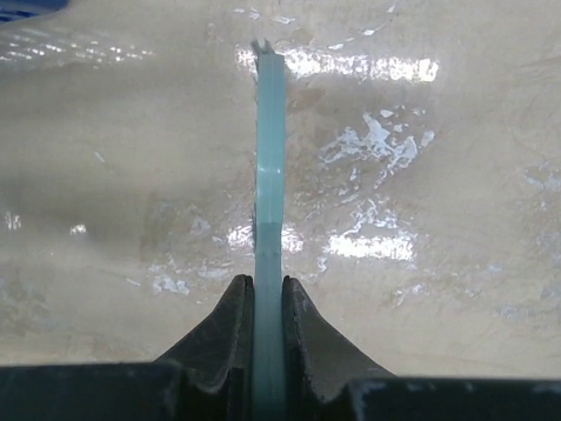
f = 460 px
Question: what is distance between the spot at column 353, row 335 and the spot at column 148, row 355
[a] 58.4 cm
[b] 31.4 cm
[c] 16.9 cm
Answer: c

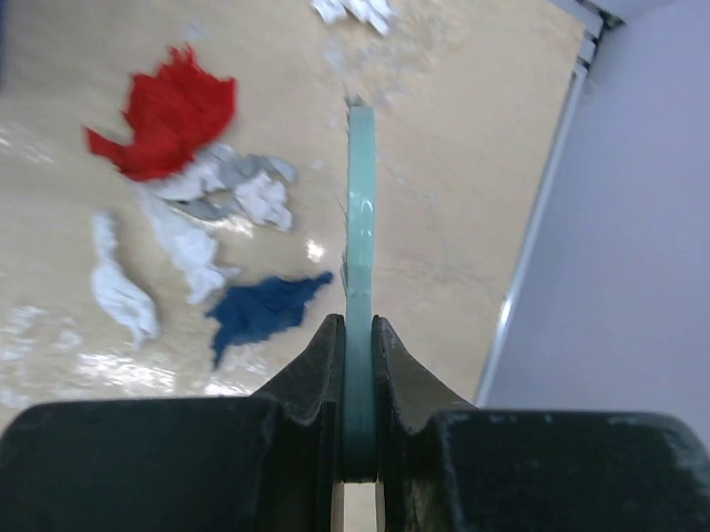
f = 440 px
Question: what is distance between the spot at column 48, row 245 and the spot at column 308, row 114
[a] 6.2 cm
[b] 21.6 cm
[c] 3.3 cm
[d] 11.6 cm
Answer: b

